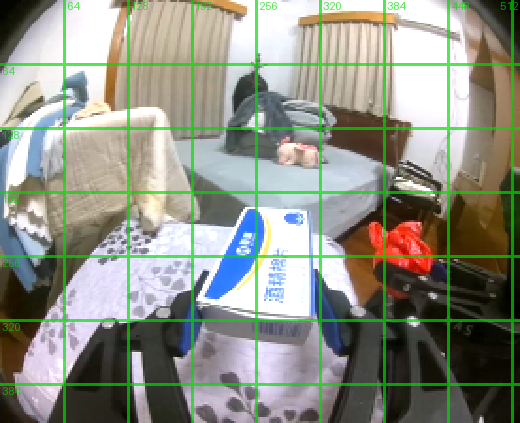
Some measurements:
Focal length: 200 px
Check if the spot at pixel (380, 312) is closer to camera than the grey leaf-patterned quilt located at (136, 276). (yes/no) yes
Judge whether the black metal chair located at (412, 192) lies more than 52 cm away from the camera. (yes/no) yes
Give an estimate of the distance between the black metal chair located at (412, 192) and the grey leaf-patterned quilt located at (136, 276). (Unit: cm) 164.7 cm
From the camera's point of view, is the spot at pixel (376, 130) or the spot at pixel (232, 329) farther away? the spot at pixel (376, 130)
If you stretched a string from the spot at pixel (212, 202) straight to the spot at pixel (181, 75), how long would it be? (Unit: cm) 198.9 cm
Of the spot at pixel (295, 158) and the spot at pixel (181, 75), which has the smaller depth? the spot at pixel (295, 158)
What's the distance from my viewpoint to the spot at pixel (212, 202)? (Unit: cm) 100.0 cm
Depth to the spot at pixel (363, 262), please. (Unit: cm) 118.5 cm
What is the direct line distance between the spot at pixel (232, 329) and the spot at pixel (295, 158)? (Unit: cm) 126.9 cm
